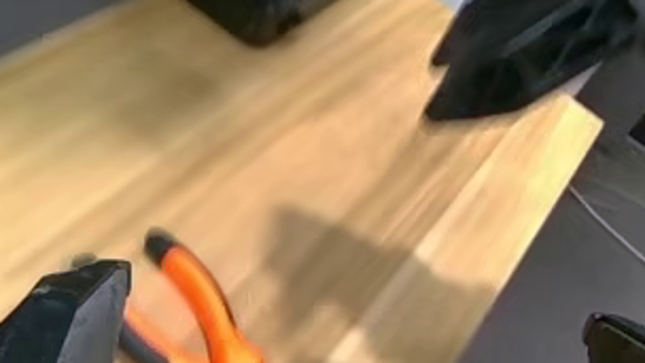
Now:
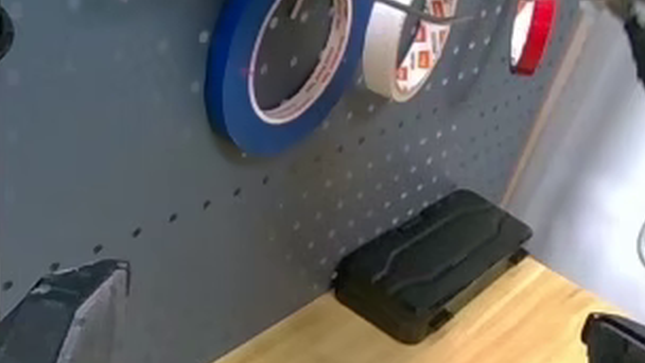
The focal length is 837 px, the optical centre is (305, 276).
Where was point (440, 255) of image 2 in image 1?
out of view
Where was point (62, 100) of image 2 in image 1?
out of view
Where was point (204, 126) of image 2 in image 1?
out of view
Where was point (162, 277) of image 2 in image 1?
out of view
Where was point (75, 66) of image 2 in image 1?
out of view
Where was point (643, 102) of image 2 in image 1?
out of view
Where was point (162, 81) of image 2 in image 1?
out of view
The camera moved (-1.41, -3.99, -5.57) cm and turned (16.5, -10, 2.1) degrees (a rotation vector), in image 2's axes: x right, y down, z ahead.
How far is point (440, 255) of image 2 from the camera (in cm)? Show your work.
Match in image 1: out of view, so can't triangulate
Estimated depth: about 66.8 cm
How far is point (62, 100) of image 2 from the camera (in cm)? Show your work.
Match in image 1: out of view, so can't triangulate
Estimated depth: about 33.3 cm
